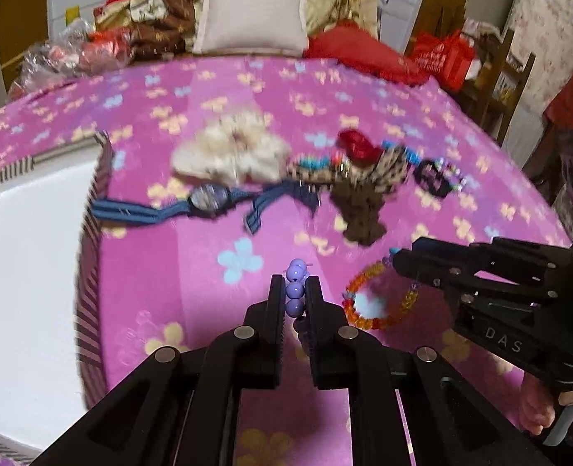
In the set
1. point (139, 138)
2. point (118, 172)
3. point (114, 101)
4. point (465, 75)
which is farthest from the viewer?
point (465, 75)

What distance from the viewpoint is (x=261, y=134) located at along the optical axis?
269mm

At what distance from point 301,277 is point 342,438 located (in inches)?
4.90

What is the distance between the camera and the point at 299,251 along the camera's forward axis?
221 mm

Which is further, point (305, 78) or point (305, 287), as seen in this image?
point (305, 78)

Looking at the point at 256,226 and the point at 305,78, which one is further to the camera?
the point at 305,78

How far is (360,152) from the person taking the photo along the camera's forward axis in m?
0.298

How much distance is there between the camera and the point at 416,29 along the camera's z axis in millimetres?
928

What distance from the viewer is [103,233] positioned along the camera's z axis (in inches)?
7.72

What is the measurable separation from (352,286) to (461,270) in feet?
0.338

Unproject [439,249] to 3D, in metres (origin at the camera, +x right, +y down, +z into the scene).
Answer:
(0.108, 0.013, 0.157)

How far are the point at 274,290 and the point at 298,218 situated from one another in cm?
14.1

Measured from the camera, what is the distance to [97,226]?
0.617ft

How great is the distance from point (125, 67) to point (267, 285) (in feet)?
2.352

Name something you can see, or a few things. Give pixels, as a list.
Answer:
- purple bead bracelet (295, 291)

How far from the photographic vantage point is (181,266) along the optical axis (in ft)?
0.636

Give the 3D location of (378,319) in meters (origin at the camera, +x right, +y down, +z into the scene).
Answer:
(0.075, 0.072, 0.192)

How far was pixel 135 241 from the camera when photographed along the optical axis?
0.199m
